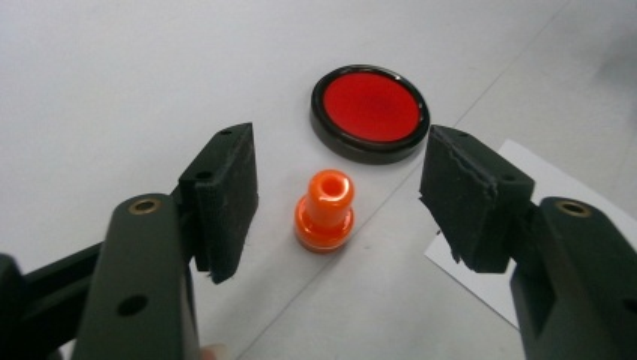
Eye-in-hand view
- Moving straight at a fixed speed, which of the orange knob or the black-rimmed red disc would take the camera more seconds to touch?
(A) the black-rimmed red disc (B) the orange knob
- (A) the black-rimmed red disc
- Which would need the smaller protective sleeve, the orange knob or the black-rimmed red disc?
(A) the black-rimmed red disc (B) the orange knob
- (B) the orange knob
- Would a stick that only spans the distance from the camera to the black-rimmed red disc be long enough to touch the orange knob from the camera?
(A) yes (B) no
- (A) yes
